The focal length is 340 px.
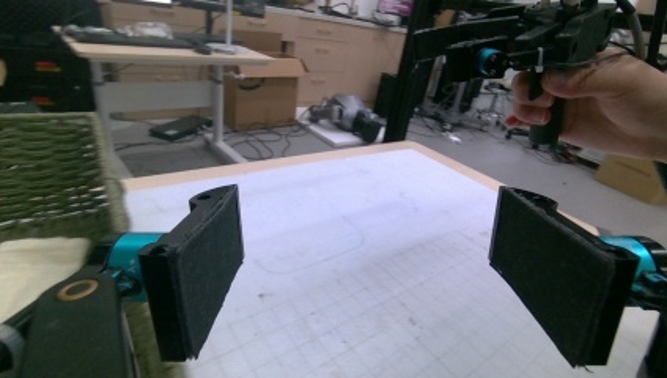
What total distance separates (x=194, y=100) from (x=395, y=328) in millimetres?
1967

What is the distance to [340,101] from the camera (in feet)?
9.54

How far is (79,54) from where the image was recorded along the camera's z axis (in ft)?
3.91

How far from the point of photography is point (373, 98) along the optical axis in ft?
12.01

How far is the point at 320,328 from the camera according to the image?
0.30 m

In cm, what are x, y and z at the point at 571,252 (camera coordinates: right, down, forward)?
(5.0, 1.3, 7.1)

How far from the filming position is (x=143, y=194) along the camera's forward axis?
0.45 m

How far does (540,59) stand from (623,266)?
0.648 feet

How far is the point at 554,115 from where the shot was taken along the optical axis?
0.29 m

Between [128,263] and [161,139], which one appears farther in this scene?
[161,139]

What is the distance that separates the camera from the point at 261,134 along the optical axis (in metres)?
2.59

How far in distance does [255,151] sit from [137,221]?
6.385 ft

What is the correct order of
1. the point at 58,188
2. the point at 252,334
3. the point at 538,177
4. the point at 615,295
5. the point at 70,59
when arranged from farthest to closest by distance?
1. the point at 538,177
2. the point at 70,59
3. the point at 58,188
4. the point at 252,334
5. the point at 615,295

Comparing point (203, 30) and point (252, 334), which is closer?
point (252, 334)

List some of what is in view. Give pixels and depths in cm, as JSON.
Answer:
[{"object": "basket", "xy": [54, 172], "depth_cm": 34.7}]

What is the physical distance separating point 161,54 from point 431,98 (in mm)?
3040

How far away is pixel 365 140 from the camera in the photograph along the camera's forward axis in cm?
272.5

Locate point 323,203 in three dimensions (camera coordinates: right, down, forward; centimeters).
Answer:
(-1.5, 2.1, 49.8)
